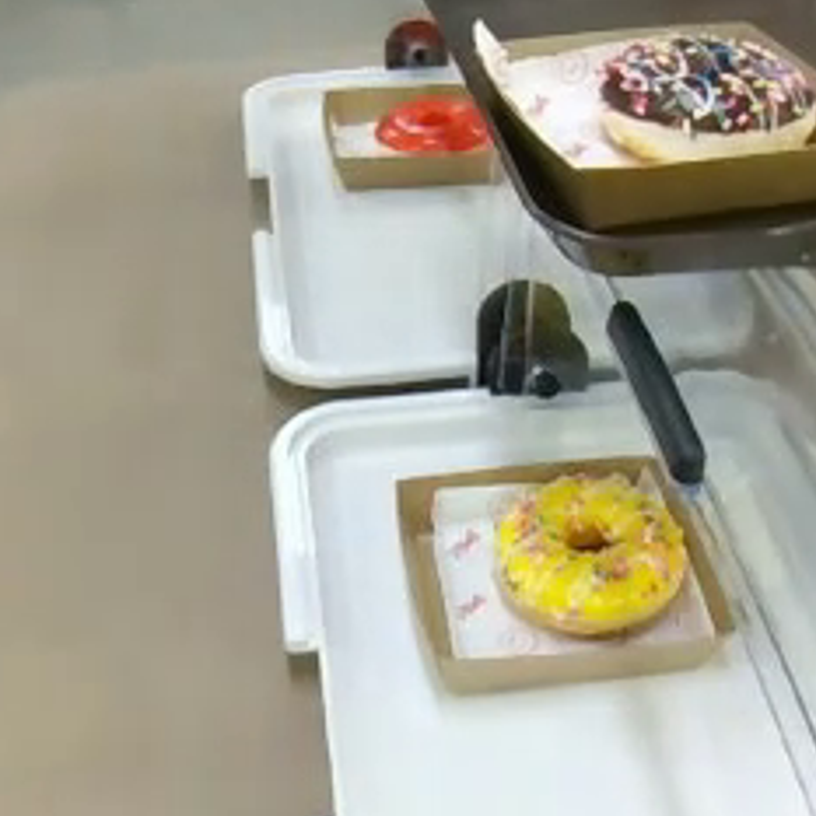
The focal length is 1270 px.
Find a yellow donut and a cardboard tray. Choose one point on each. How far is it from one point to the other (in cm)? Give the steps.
Yellow donut: pixel (593, 558), depth: about 60.0 cm
Cardboard tray: pixel (600, 663), depth: about 57.7 cm
Difference in the image plane: about 4.9 cm
Depth difference = 60.0 - 57.7 = 2.3 cm
Straight-line distance = sqrt(difference in the image plane^2 + depth difference^2) = sqrt(4.9^2 + 2.3^2) = 5.4 cm
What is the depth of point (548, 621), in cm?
59.5
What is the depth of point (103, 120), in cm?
108.3
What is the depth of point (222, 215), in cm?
93.2
